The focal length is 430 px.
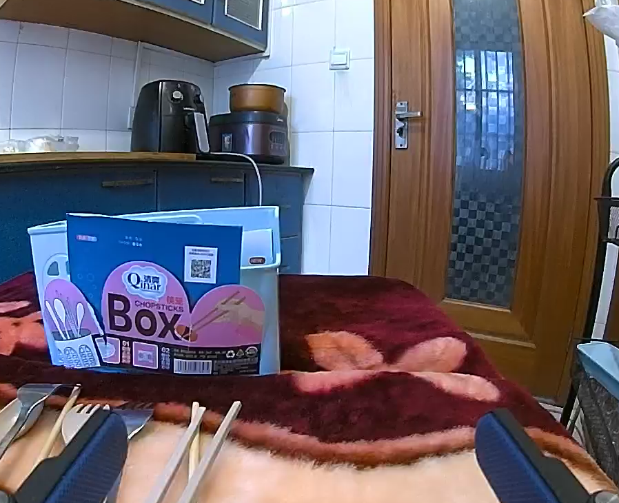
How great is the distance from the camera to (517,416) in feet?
0.73

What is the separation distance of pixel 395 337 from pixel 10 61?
54.32 inches

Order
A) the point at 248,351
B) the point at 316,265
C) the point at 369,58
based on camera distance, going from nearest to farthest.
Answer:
1. the point at 248,351
2. the point at 369,58
3. the point at 316,265

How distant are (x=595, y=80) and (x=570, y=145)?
0.866 ft

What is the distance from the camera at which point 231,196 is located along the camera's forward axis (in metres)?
1.30

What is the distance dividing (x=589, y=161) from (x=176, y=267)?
1.42 meters

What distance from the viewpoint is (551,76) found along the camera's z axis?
1196 mm

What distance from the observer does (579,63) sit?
1134 millimetres

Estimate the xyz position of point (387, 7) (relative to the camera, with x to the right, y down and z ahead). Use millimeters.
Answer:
(302, -955, 1434)

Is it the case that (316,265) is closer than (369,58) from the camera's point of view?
No

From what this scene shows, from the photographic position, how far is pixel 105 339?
0.26m

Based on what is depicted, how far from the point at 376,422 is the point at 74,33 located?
154.8 cm

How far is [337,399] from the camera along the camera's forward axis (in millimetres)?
248

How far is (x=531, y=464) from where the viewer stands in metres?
0.07

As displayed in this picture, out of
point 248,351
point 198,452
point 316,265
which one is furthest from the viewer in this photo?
point 316,265

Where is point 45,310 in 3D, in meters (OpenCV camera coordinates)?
(-0.197, 0.040, 0.269)

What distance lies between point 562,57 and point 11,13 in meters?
1.79

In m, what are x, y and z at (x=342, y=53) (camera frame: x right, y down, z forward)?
(0.135, -0.791, 1.551)

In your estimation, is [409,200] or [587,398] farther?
[409,200]

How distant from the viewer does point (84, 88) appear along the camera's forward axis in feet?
4.14

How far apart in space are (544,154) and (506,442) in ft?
4.73

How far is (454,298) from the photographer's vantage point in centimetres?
147.8

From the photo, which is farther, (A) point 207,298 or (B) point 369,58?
(B) point 369,58
